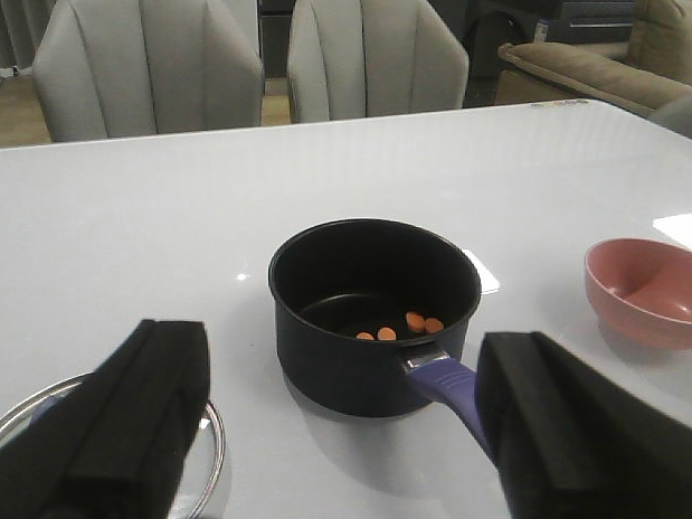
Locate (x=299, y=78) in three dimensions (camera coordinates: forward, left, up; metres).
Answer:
(1.264, 0.110, 0.421)

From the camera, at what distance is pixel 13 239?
0.62 m

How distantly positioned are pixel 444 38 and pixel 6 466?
144.5cm

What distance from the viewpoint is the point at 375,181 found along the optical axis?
0.78m

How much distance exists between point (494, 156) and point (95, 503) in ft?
2.86

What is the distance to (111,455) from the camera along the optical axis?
0.07 metres

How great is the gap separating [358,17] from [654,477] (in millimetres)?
1458

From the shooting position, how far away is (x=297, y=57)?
126.4 cm

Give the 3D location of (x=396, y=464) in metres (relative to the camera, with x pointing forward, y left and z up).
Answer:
(0.401, -0.036, -0.146)

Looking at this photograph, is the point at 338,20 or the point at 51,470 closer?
the point at 51,470

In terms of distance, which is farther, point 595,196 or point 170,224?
point 595,196

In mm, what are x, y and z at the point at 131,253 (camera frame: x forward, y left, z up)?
(607, 236, 7)

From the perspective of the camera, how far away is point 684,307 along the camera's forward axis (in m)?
0.53

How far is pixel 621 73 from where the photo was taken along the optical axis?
1548mm

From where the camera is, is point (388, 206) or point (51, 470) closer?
point (51, 470)

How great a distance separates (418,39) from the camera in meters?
1.39

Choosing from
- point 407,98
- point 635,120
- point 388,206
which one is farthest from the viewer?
point 407,98

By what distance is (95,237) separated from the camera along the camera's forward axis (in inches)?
24.77

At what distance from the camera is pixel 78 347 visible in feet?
1.59

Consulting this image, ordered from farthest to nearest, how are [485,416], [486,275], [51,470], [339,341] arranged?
[486,275] > [339,341] > [485,416] > [51,470]

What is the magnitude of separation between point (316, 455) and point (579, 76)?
159.6cm

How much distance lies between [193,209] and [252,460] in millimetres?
378

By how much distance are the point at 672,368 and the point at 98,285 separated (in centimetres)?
54.3
